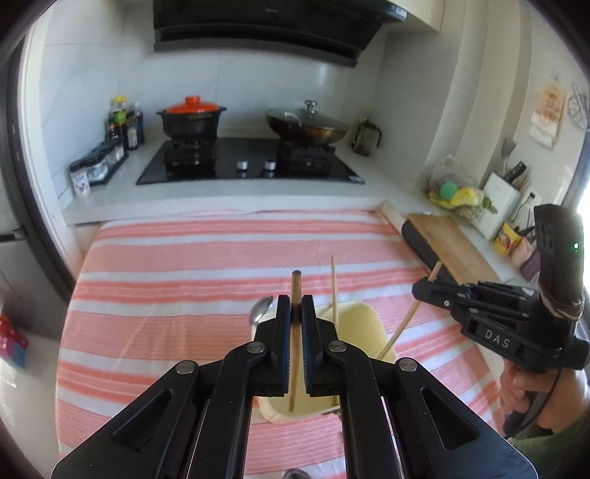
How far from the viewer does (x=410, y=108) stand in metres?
0.759

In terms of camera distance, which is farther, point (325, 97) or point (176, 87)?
point (325, 97)

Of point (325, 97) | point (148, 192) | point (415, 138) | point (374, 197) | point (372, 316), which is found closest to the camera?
point (372, 316)

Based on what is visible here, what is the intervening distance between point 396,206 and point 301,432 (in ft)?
2.192

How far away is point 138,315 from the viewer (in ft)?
1.054

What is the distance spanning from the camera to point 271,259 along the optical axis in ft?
1.605

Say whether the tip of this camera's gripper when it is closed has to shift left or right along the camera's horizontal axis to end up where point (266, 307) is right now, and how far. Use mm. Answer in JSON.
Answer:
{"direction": "left", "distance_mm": 25}

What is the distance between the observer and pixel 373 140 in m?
1.001

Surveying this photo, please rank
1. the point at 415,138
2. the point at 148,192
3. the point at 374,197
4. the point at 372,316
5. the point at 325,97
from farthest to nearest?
the point at 325,97 > the point at 415,138 > the point at 374,197 > the point at 148,192 > the point at 372,316

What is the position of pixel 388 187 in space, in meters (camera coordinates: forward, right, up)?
(0.793, 0.363, 0.213)

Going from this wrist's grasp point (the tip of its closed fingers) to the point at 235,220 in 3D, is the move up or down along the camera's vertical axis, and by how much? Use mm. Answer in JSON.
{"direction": "up", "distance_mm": 96}

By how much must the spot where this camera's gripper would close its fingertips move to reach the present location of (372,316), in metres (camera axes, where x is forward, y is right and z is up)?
(0.145, 0.105, -0.060)

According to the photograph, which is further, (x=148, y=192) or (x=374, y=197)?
(x=374, y=197)

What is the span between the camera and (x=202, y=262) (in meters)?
0.445

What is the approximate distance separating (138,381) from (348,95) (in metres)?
1.305

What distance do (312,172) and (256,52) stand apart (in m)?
0.630

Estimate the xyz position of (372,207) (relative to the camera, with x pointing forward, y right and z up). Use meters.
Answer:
(0.713, 0.261, 0.120)

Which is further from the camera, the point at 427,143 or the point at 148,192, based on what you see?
the point at 427,143

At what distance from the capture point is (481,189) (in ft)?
2.225

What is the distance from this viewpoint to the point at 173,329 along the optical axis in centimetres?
32.4

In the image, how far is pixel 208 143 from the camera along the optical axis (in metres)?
0.700

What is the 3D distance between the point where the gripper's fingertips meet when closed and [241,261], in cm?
35.7

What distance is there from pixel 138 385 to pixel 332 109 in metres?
1.246

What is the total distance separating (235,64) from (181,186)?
645 millimetres

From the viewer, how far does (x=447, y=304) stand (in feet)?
0.496

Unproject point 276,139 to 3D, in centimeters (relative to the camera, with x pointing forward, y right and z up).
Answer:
(97.3, -7.8, 48.5)

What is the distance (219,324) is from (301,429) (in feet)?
0.712
